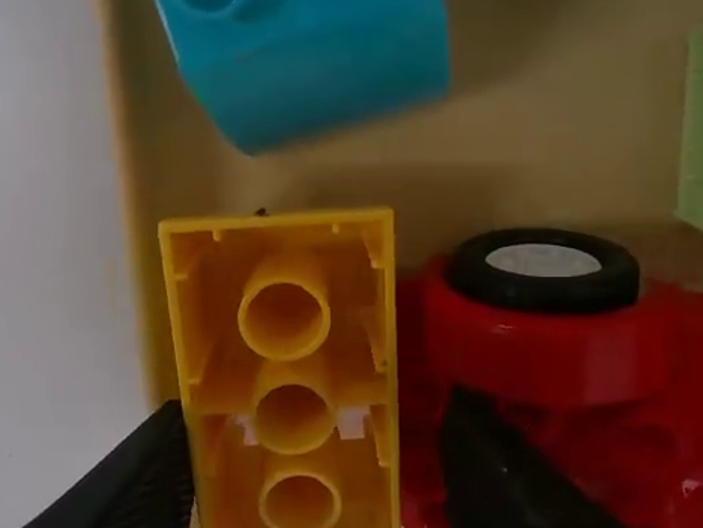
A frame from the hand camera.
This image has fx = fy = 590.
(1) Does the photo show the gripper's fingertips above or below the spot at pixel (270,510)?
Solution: In the photo, the gripper's fingertips are above the spot at pixel (270,510).
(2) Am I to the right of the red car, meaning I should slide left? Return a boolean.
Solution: False
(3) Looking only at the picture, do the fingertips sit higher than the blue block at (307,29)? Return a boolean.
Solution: False.
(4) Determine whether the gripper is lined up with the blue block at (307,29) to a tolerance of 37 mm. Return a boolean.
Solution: False
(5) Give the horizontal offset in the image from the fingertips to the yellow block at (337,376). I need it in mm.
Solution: It comes to 2 mm right.
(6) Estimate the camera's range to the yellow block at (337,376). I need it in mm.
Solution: The depth is 84 mm.
